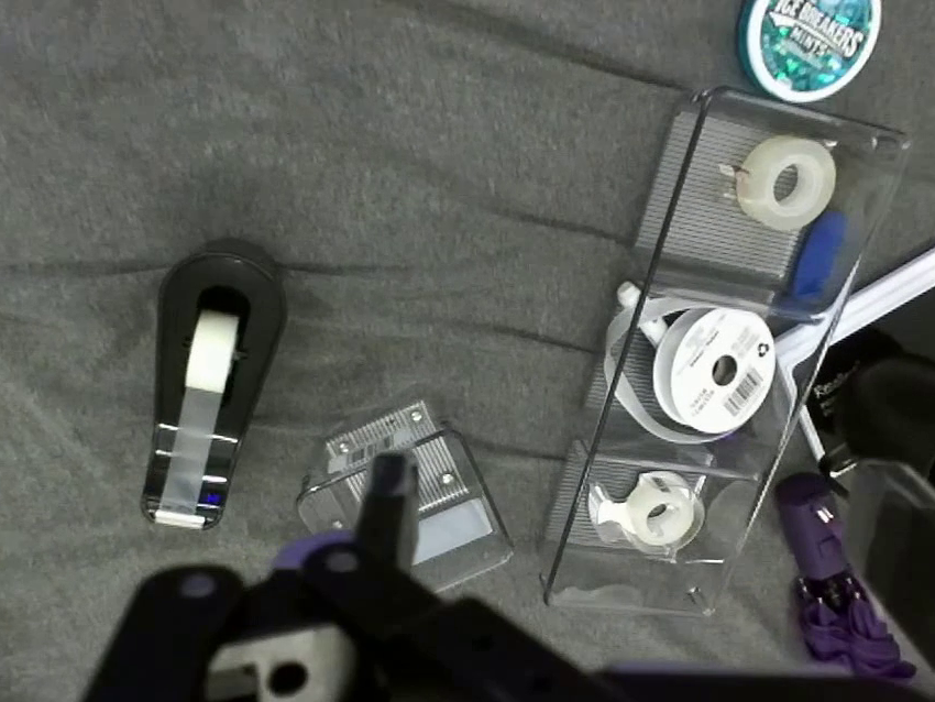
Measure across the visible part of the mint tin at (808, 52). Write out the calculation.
Actual size ≈ 7.6 cm
Opposite edges: (739, 52), (871, 52)
Size in pixels = 871 - 739 = 132 px
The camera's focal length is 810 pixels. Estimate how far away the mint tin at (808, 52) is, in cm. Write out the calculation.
Distance from the camera = focal length * actual size / size in pixels = 810 * 7.6 / 132 = 46.6 cm
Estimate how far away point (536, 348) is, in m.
0.53
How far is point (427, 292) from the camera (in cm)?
49.8
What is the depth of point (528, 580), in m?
0.60
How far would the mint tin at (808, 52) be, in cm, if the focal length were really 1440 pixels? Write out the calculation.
Distance from the camera = focal length * actual size / size in pixels = 1440 * 7.6 / 132 = 82.9 cm
